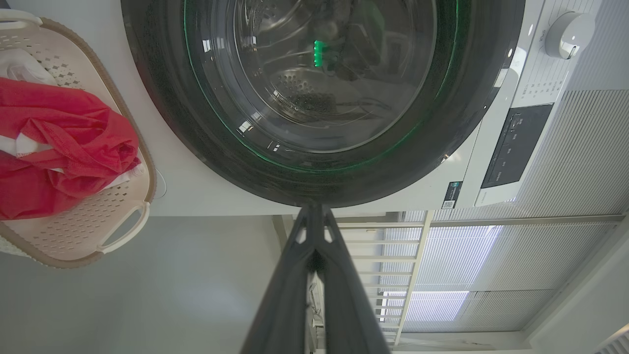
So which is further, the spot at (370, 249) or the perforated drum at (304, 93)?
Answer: Between the spot at (370, 249) and the perforated drum at (304, 93), the greater distance from the camera belongs to the spot at (370, 249).
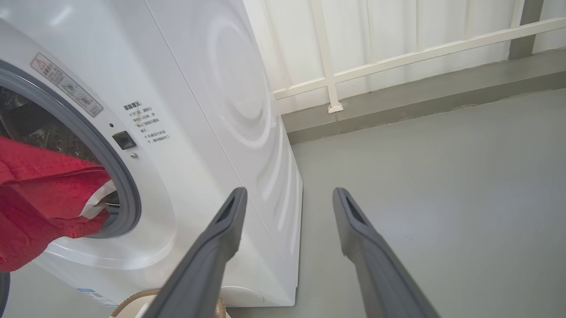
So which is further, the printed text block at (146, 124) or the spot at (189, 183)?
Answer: Between the printed text block at (146, 124) and the spot at (189, 183), the greater distance from the camera belongs to the spot at (189, 183).
